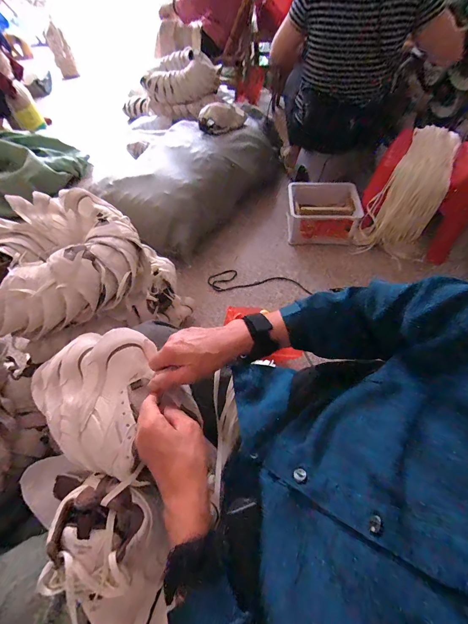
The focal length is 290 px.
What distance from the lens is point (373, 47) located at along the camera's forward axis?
1.230 meters

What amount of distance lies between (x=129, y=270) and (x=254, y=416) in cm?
42.2

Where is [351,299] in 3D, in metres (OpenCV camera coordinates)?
(0.146, -0.016, 0.360)

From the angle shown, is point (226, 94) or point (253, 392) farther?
point (226, 94)

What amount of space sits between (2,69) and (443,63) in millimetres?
2181

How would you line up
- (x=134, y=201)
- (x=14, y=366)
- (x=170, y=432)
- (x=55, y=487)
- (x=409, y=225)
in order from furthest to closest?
1. (x=409, y=225)
2. (x=134, y=201)
3. (x=14, y=366)
4. (x=55, y=487)
5. (x=170, y=432)

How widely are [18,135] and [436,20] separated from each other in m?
1.903

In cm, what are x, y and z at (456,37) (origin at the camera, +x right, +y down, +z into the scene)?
(93.8, -115.6, 121.6)

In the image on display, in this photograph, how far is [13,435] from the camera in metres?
0.678

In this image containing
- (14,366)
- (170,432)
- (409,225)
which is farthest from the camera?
(409,225)

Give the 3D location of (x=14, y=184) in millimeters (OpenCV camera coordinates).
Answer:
(-996, -581, 1314)

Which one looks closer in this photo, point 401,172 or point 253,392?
point 253,392

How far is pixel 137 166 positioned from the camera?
119.9 centimetres

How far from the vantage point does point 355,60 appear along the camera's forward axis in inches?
50.40

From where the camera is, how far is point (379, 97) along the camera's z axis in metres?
1.441

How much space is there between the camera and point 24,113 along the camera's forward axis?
1.653 metres

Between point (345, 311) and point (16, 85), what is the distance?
2.202 metres

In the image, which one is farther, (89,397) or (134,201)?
(134,201)

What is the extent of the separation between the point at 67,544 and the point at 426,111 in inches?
79.28

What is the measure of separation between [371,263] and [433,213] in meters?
0.278

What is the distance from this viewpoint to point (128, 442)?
346 mm

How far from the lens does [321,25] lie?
1.008 metres

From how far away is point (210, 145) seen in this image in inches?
47.86
